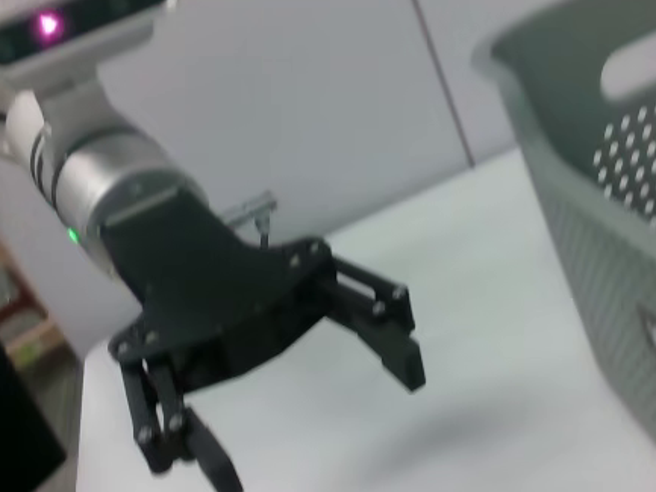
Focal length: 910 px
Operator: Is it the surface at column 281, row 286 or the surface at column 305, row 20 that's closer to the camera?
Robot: The surface at column 281, row 286
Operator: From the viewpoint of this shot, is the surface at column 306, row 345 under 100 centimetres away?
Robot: Yes
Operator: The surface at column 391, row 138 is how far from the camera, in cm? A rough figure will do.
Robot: Roughly 78 centimetres
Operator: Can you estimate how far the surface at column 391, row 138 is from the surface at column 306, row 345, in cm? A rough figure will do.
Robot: Roughly 24 centimetres
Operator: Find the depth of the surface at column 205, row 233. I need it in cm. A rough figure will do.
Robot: Roughly 42 centimetres
